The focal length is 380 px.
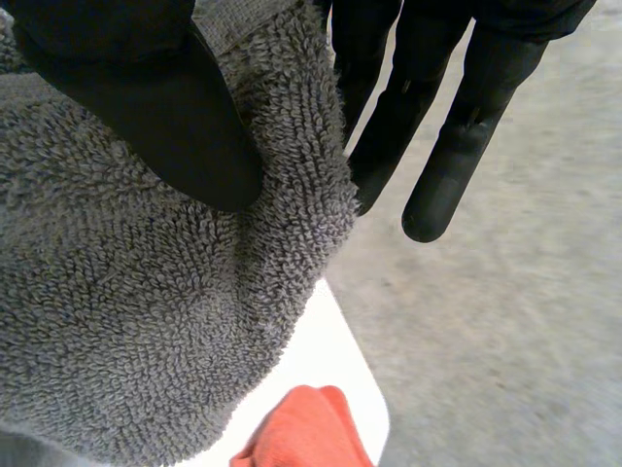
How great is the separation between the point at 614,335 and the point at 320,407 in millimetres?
464

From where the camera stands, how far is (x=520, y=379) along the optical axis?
634mm

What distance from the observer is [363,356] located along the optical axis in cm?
74.1

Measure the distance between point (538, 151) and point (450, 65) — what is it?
0.629 ft

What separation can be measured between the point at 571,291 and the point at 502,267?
4.05 inches

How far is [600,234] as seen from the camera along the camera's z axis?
22.17 inches

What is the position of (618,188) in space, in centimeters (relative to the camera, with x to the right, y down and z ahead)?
(44.8, -6.1, 54.6)

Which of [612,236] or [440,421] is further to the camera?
[440,421]

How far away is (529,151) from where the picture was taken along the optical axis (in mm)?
584

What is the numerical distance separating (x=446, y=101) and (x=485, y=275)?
293mm

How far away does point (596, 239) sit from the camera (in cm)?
56.6

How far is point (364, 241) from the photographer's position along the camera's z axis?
27.90 inches

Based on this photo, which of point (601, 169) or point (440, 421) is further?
point (440, 421)

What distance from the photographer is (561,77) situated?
0.555 metres

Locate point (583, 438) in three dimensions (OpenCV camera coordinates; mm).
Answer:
(442, 333, 609)

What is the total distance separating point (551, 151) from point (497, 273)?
0.206m

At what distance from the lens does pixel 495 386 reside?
652 mm

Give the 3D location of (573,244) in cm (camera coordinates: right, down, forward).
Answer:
(40.5, 2.2, 57.8)

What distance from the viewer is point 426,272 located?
672 mm

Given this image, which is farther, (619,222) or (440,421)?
(440,421)
